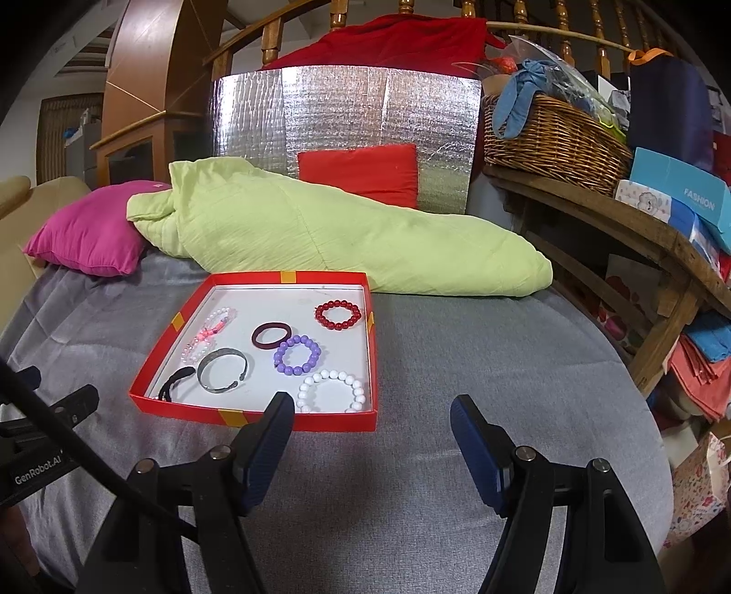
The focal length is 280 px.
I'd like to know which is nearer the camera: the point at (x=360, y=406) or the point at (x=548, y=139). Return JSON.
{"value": "point at (x=360, y=406)"}
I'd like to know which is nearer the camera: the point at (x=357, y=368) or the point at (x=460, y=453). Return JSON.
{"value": "point at (x=460, y=453)"}
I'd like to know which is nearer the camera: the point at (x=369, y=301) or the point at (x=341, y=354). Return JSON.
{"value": "point at (x=341, y=354)"}
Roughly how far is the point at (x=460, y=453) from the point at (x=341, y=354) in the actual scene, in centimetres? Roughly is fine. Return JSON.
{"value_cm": 17}
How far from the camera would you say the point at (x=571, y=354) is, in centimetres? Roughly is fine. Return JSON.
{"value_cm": 35}
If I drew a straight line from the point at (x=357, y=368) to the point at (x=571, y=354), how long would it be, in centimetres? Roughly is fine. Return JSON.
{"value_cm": 33}
